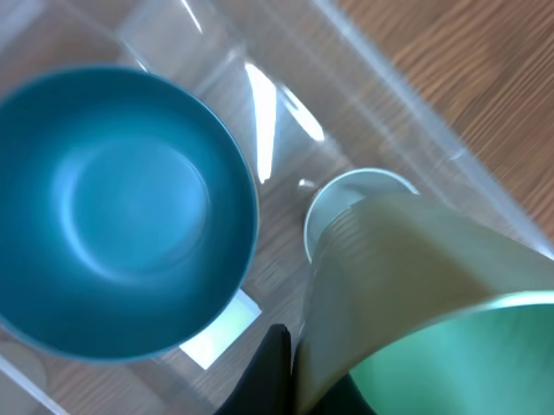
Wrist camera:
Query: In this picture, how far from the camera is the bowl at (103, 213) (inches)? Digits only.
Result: 10.9
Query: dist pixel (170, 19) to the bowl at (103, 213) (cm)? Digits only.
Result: 15.9
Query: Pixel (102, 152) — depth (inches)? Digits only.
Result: 10.7
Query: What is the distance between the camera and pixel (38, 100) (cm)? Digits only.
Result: 22.6
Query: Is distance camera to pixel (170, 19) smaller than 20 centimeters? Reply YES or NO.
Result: NO.
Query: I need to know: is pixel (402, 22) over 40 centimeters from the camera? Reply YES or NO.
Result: NO.
